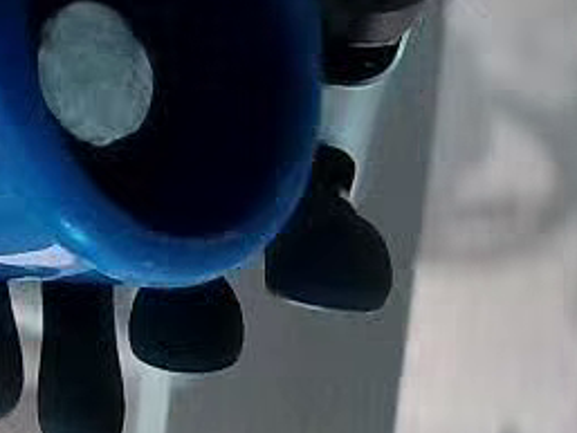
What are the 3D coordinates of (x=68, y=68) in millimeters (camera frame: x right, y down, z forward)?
(-21, -14, 69)

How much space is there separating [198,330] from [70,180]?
0.092 metres

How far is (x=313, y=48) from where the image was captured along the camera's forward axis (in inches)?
2.85

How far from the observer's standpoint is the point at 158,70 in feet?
0.249

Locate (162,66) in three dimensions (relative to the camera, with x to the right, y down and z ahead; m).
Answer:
(-0.013, -0.015, 0.076)

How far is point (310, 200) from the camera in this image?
13.7cm

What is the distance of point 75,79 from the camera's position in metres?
0.070

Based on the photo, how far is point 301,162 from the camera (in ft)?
0.231

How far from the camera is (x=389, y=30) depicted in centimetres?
11.1

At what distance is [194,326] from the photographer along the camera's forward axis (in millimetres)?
145

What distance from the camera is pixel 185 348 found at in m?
0.143

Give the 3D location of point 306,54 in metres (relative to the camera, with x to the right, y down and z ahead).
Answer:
(0.001, -0.014, 0.072)

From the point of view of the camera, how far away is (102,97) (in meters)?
0.072
